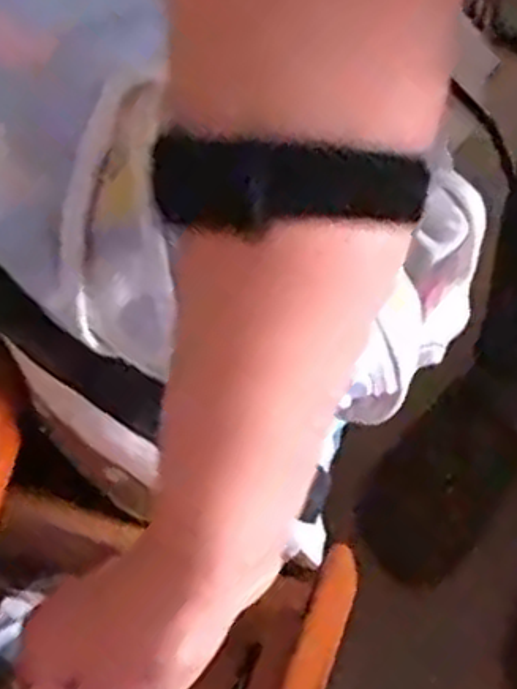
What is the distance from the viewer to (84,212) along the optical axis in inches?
15.49

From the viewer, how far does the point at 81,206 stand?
39.3 centimetres

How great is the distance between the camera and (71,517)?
0.50 meters

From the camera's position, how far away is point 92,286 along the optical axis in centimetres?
39.6

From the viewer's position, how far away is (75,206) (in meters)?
0.39

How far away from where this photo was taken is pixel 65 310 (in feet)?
1.31

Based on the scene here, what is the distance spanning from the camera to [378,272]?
0.30 m

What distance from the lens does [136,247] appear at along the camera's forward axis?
1.298 feet
